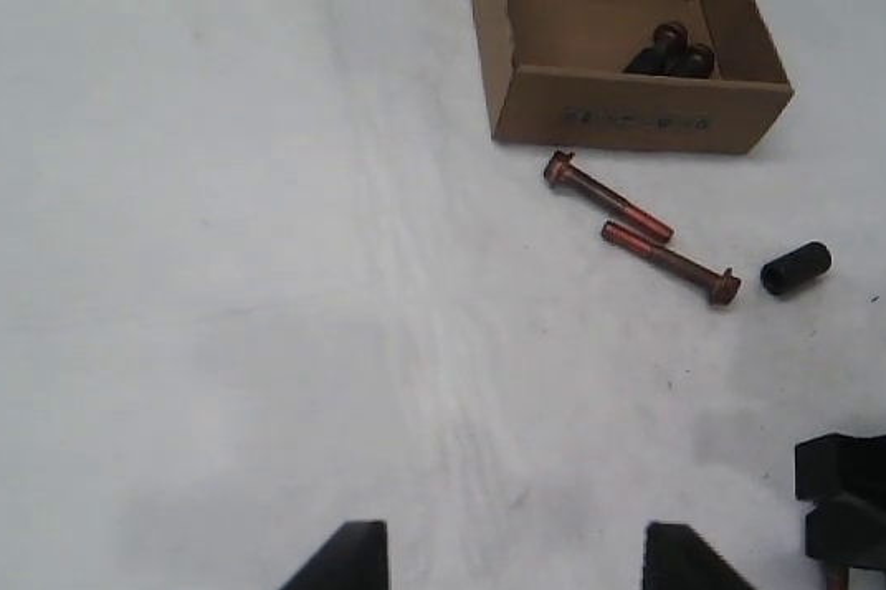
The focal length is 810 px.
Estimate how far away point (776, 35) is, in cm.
51.8
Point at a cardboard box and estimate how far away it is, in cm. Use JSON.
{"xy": [577, 40], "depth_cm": 47.0}
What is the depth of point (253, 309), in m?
0.36
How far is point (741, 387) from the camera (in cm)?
40.2
